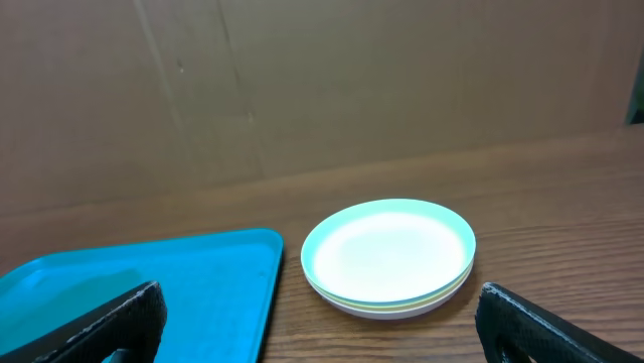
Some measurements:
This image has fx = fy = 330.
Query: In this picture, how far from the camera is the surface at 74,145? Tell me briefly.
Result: It's 25.6 in away.
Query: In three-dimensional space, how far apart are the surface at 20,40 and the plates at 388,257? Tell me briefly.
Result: Around 28.3 in.
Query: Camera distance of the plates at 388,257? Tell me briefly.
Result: I'd say 14.3 in.
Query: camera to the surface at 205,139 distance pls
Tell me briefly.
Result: It's roughly 24.6 in from the lens.
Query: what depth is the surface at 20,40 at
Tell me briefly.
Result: I'd estimate 22.5 in.
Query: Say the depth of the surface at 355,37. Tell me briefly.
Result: That's 21.0 in.
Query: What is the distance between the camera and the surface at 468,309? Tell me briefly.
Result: That's 11.5 in.
